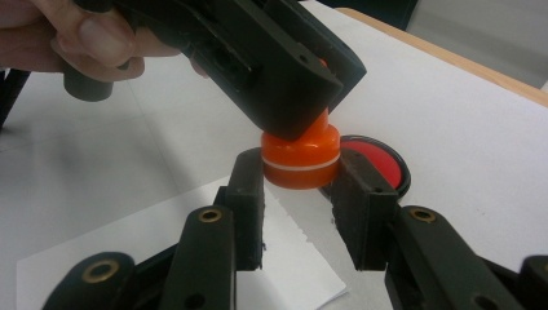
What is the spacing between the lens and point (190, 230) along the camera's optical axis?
6.3cm

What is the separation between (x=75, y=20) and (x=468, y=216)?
243mm

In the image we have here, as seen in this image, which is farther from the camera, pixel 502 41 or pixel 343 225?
pixel 502 41

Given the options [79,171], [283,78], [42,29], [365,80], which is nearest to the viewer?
[283,78]

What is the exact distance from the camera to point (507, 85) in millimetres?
382

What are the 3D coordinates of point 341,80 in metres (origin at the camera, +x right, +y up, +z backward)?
(0.023, 0.025, -0.092)

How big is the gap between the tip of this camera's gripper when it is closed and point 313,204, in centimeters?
8.9

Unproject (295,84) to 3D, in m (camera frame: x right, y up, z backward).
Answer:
(0.006, 0.020, -0.077)

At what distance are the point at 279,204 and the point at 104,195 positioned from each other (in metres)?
0.120

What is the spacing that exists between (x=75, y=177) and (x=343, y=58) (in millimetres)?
202

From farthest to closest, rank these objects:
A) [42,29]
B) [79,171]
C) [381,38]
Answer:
[381,38], [79,171], [42,29]

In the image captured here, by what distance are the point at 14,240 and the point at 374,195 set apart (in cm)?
20.3

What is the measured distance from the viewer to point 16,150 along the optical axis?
21.4 cm

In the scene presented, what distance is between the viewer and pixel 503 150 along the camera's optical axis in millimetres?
252

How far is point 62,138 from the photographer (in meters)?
0.227

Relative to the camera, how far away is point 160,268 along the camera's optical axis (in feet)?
0.214

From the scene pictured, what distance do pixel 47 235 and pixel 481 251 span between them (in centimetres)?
26.8

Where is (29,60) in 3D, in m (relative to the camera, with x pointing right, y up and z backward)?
(-0.115, 0.045, -0.132)

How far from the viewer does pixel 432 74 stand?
0.352 m

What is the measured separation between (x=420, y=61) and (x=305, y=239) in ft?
1.064

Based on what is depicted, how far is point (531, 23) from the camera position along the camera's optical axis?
1203 mm

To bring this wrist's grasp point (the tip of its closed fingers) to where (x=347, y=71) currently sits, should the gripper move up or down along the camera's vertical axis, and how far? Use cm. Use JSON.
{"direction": "up", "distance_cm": 3.5}

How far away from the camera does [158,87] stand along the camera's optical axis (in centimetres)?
29.1

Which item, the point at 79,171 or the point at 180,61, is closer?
the point at 79,171

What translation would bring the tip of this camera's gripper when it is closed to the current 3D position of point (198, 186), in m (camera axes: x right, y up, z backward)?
(-0.062, -0.014, -0.088)

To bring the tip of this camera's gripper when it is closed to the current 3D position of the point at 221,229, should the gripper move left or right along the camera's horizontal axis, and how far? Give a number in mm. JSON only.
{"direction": "left", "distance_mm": 21}

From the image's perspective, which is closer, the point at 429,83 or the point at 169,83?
the point at 169,83
